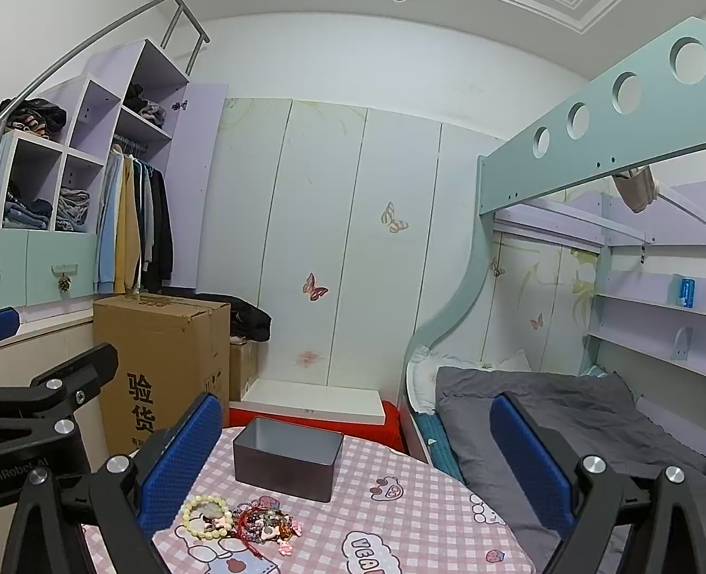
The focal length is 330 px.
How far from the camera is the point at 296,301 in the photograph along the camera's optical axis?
161.4 cm

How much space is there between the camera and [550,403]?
1.199 meters

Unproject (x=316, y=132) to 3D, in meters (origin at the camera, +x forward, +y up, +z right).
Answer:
(1.557, 0.783, -0.187)

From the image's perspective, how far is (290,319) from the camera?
1.620m

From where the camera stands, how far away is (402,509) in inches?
14.98

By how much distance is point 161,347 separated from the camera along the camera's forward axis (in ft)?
2.935

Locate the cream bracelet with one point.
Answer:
(206,511)

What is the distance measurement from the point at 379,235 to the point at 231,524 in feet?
4.675

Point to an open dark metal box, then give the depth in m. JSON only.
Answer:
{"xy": [287, 457], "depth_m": 0.384}

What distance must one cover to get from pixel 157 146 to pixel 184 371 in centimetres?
124.3

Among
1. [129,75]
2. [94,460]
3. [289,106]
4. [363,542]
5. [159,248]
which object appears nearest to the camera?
[363,542]

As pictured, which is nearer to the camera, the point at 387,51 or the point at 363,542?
the point at 363,542

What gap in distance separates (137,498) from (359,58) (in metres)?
1.991

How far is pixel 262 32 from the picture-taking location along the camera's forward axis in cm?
150.6

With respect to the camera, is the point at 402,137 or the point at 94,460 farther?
the point at 402,137

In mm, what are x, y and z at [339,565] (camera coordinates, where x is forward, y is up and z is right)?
(270, -301, -15)

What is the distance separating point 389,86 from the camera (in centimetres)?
156.0

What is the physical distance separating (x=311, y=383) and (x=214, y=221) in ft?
3.151

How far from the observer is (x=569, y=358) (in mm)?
1641
